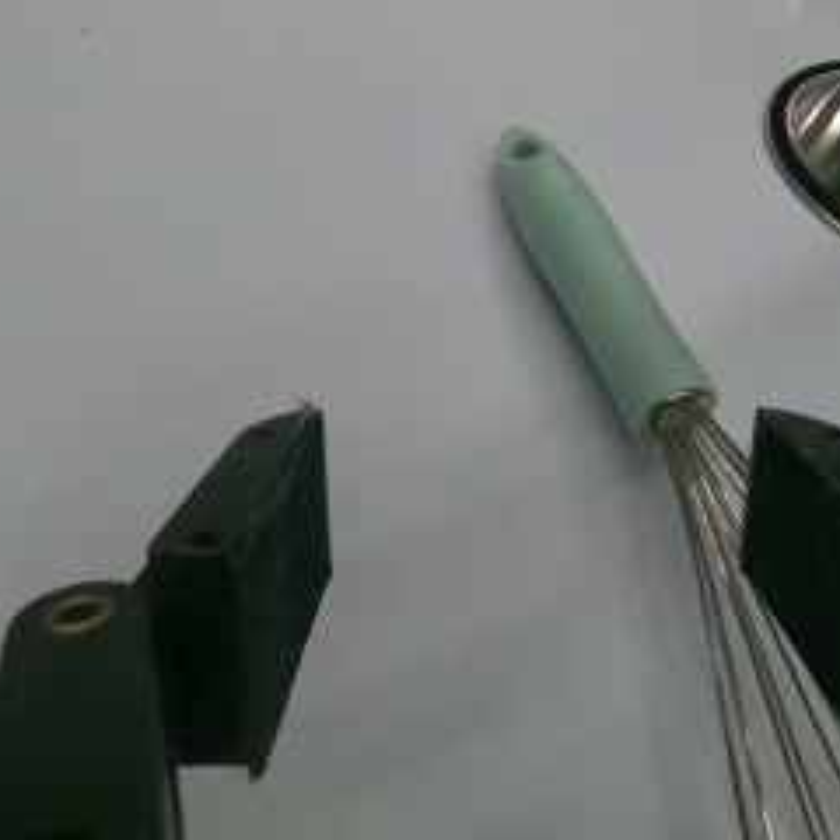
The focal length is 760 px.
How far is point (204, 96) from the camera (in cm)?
26.7
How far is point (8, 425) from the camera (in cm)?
18.2
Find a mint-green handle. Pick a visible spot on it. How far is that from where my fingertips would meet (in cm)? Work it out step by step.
Where the fingertips would meet: pixel (523, 471), depth ≈ 11.4 cm
Mint-green handle: pixel (603, 306), depth ≈ 19.8 cm
Ahead = object depth − fingertip depth = 19.8 − 11.4 = 8.4 cm
Right of the fingertips ≈ 2.8 cm
Down from the fingertips ≈ -3.7 cm
Distance = √(ahead² + right² + down²) = √(8.4² + 2.8² + (-3.7)²) = 9.6 cm
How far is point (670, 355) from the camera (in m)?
0.184
